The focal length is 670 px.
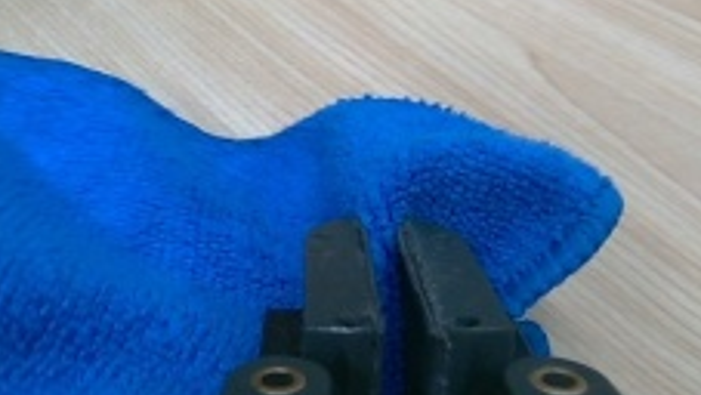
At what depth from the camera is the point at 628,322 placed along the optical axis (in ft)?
0.502

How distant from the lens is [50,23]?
0.195 meters

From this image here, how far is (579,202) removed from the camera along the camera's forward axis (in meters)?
0.107

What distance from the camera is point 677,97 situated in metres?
0.188

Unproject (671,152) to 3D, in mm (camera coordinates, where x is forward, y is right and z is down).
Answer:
(178, 83, -11)

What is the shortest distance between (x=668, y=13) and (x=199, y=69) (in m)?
0.138

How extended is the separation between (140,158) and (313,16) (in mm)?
101

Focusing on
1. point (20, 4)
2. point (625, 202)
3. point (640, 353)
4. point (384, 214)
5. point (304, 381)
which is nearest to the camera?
point (304, 381)

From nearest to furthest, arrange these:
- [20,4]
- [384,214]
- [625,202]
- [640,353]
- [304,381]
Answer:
[304,381]
[384,214]
[640,353]
[625,202]
[20,4]

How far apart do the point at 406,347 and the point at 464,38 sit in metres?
0.130

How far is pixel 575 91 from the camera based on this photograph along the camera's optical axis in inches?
7.39

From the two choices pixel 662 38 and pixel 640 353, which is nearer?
pixel 640 353

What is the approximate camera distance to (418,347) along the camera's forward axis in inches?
3.19

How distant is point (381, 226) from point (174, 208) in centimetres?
3.3

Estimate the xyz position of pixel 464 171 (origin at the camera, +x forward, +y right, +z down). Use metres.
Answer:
(0.103, 0.017, -0.004)

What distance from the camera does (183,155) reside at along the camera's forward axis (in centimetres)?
12.0

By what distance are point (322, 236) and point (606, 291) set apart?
9.0 centimetres

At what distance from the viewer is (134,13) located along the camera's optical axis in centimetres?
19.8

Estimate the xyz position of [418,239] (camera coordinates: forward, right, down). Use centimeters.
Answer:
(9.6, 1.0, 0.6)

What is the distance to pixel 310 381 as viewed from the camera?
6.8cm

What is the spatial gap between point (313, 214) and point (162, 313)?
0.104 ft

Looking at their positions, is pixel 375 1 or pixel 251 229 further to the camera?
pixel 375 1
